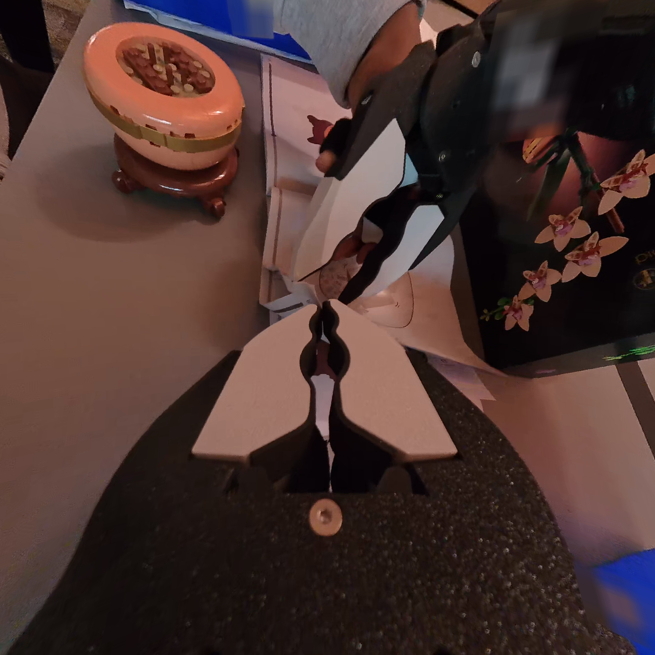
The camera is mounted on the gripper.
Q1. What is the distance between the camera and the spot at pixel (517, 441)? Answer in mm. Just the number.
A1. 233

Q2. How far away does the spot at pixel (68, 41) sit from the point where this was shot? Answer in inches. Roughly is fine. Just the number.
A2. 41

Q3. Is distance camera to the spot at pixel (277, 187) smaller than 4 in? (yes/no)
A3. No

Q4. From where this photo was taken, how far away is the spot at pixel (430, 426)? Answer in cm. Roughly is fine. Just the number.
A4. 7

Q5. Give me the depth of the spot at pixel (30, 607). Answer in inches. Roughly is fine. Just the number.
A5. 5

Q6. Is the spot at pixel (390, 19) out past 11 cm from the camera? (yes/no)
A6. Yes

